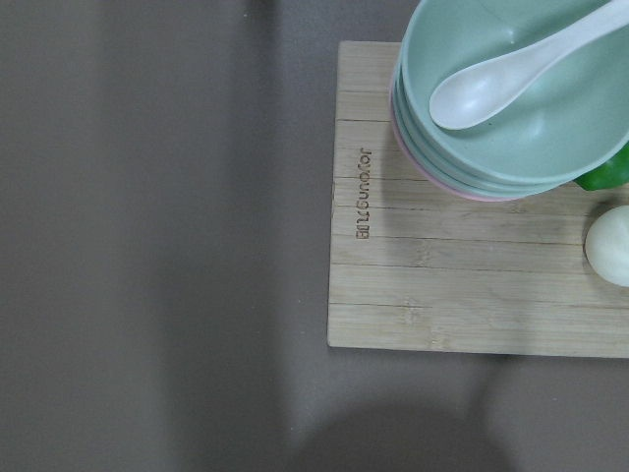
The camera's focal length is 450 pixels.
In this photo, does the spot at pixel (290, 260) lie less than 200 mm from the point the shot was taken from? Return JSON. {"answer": false}
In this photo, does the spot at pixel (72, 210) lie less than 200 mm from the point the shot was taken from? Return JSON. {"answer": false}
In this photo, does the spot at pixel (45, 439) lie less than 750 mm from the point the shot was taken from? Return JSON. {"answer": true}
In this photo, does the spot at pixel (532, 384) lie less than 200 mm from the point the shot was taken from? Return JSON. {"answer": false}
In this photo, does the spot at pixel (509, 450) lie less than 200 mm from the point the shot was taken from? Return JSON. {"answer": false}
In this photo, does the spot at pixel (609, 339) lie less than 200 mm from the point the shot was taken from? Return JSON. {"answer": false}
